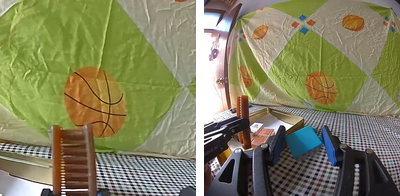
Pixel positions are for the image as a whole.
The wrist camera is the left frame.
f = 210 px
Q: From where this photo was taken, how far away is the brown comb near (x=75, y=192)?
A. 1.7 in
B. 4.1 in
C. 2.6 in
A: B
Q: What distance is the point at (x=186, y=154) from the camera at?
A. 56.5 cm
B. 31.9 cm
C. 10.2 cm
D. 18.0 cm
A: A
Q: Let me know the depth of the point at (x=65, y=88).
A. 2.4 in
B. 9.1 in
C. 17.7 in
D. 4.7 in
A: C
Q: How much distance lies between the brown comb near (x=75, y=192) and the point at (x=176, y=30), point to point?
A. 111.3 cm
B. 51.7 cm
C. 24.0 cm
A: B
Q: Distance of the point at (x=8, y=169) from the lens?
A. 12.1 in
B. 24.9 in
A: A
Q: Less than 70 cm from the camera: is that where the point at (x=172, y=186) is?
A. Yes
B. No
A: A
